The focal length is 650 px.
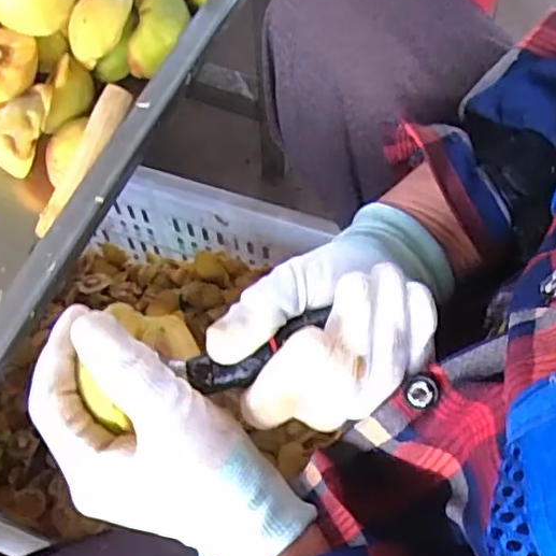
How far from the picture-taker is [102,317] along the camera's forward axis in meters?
0.268

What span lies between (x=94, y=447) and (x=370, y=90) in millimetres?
276

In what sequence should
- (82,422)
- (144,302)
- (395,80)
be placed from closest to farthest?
(82,422), (395,80), (144,302)

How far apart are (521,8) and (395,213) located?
2.966 ft

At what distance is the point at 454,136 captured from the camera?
1.118 feet

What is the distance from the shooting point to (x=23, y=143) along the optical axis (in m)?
0.443

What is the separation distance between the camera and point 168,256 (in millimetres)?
737

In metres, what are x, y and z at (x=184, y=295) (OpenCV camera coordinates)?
(-0.092, 0.017, 0.632)

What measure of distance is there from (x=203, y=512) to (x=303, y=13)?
308 millimetres

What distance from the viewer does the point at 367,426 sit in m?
0.299

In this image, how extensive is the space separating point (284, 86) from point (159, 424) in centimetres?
27.8

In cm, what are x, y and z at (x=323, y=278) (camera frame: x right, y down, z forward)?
(2.1, 0.0, 30.9)

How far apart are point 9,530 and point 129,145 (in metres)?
0.304

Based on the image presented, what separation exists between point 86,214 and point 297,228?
0.236 m

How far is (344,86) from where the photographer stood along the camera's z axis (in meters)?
0.417

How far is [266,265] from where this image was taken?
0.676 m

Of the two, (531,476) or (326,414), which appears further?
(326,414)

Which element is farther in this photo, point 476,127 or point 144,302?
point 144,302

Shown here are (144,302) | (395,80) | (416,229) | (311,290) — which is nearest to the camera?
(311,290)

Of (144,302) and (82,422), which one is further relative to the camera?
(144,302)

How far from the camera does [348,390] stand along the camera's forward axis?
285mm

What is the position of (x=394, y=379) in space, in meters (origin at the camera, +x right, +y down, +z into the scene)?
(0.051, 0.045, 0.290)

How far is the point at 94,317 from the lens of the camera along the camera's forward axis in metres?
0.265
